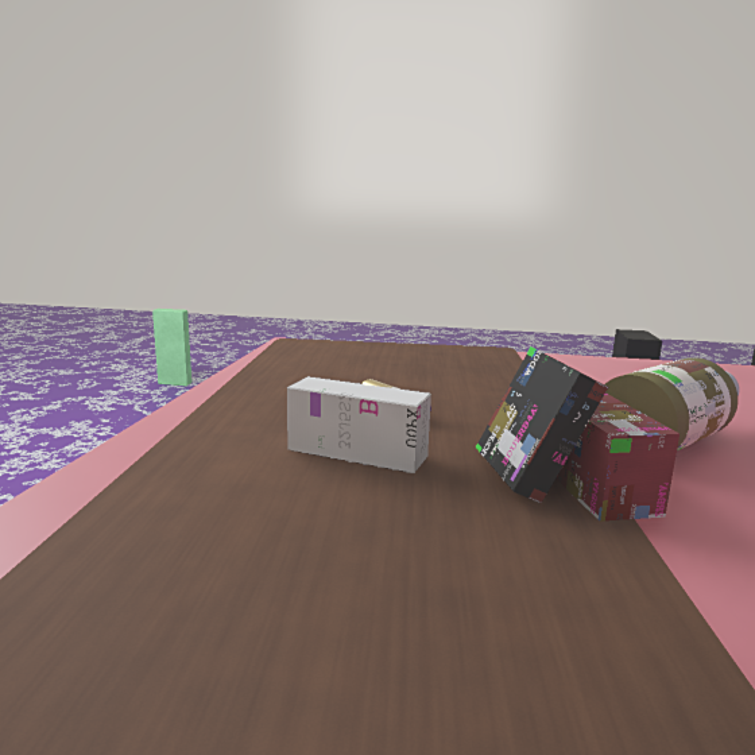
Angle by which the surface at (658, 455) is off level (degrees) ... 90
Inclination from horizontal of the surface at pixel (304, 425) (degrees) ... 90
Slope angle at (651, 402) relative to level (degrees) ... 90
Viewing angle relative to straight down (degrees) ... 74
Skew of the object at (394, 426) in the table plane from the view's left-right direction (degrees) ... 21
